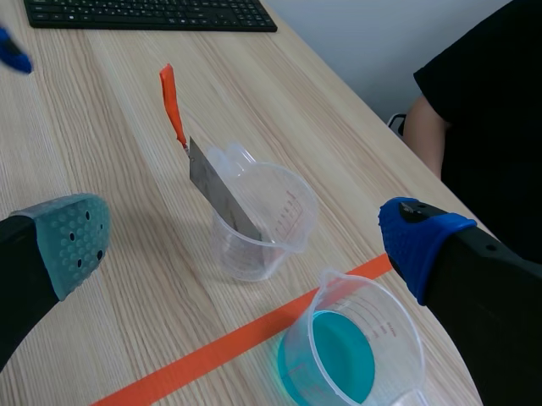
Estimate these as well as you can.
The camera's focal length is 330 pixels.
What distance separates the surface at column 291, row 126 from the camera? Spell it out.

twenty inches

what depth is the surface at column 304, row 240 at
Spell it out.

ten inches

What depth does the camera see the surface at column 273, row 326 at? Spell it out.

twelve inches

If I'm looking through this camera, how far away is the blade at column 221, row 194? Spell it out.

eleven inches

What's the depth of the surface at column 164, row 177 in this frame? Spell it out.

fifteen inches

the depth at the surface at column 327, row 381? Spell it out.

eight inches

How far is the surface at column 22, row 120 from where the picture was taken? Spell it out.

fifteen inches

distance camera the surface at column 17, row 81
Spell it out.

sixteen inches

